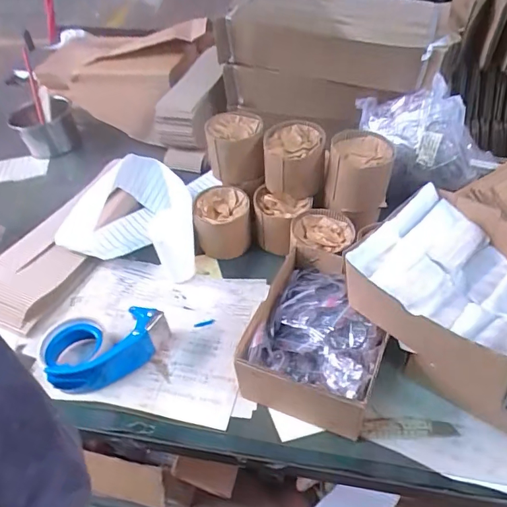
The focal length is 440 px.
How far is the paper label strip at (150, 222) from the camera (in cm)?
75.5
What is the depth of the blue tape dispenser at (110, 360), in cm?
58.2
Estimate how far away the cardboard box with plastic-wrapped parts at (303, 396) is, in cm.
55.8
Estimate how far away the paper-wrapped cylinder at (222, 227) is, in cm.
73.0
